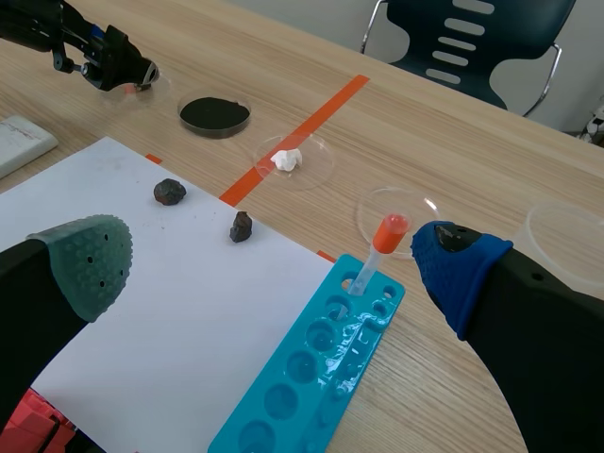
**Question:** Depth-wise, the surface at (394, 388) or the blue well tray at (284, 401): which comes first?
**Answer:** the blue well tray at (284, 401)

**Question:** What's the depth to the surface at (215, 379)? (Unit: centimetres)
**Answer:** 26.7 cm

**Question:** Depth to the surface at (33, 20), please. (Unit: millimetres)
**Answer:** 343 mm

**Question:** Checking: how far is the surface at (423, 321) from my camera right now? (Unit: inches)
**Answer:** 12.3 in

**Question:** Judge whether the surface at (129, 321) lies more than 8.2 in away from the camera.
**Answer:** yes

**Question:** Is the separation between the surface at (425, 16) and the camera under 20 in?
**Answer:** no

